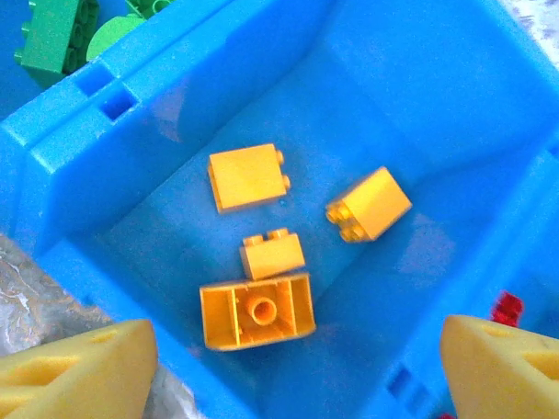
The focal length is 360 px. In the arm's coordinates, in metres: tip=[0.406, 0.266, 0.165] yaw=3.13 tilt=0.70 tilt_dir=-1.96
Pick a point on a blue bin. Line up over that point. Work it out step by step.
Blue bin: at (411, 77)
Going straight down, the gripper lands at: (240, 305)
Offset right in the picture ≈ 0.108 m
Offset up in the picture ≈ 0.141 m
Picture right, in the arm's axes = (cos(yaw), sin(yaw)) = (cos(3.13), sin(3.13)) = (-1.000, 0.012)
Picture up, in the arm's axes = (-sin(yaw), cos(yaw)) = (-0.012, -1.000)
Move = offset right × picture right + offset up × picture up = 0.108 × (-1.000, 0.012) + 0.141 × (-0.012, -1.000) = (-0.110, -0.140) m
Goal = tip + move = (0.406, 0.266) + (-0.110, -0.140) = (0.296, 0.126) m
Length of the move = √((-0.110)² + (-0.140)²) = 0.178 m
Lined up before moving (within 0.02 m)? 0.178 ≥ 0.02, so no
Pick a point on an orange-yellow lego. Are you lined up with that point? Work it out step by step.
Orange-yellow lego: at (245, 314)
Going straight down, the gripper lands at: (240, 305)
Offset right in the picture ≈ 0.004 m
Offset up in the picture ≈ -0.005 m
Picture right, in the arm's axes = (cos(yaw), sin(yaw)) = (cos(3.13), sin(3.13)) = (-1.000, 0.012)
Picture up, in the arm's axes = (-sin(yaw), cos(yaw)) = (-0.012, -1.000)
Move = offset right × picture right + offset up × picture up = 0.004 × (-1.000, 0.012) + (-0.005) × (-0.012, -1.000) = (-0.004, 0.005) m
Goal = tip + move = (0.406, 0.266) + (-0.004, 0.005) = (0.402, 0.271) m
Length of the move = √((-0.004)² + 0.005²) = 0.006 m
Lined up (within 0.02 m)? 0.006 < 0.02, so yes
